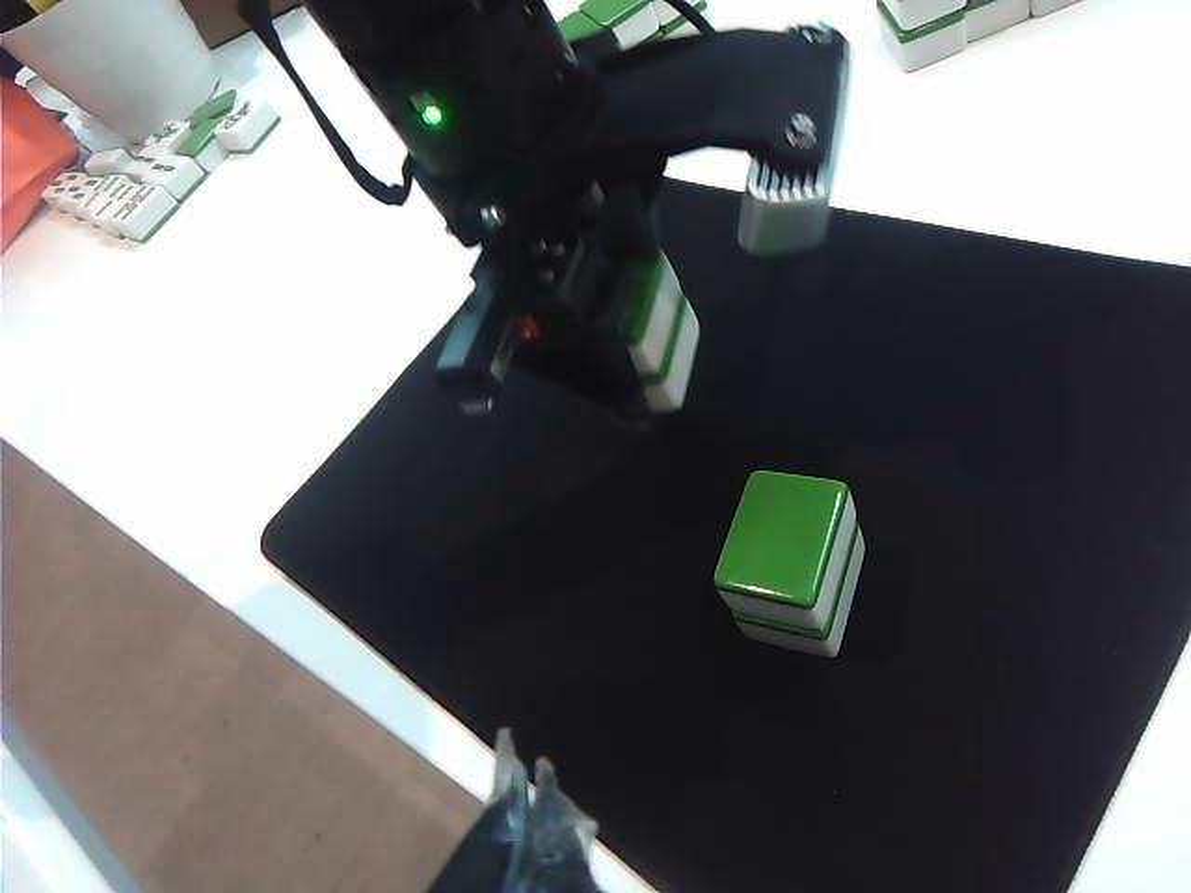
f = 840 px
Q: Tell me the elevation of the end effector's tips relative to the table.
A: 19.6 centimetres.
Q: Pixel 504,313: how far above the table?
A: 13.4 centimetres.
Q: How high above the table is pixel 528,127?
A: 16.4 centimetres.
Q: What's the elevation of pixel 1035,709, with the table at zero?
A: 0.0 centimetres.
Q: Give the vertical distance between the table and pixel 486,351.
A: 13.6 centimetres.
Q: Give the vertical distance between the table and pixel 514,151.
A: 16.1 centimetres.
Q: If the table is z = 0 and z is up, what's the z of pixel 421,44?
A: 19.6 centimetres.
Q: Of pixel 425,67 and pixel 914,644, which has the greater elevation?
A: Pixel 425,67.
